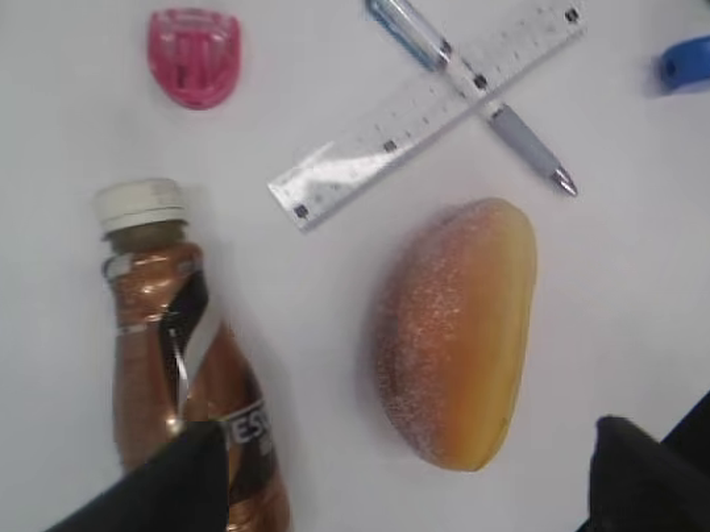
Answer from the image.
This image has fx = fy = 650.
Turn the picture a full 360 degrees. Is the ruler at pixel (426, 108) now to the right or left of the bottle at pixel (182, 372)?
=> right
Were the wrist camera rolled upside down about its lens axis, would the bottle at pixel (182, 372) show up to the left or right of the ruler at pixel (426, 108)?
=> right
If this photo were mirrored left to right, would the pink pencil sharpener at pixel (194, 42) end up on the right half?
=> yes
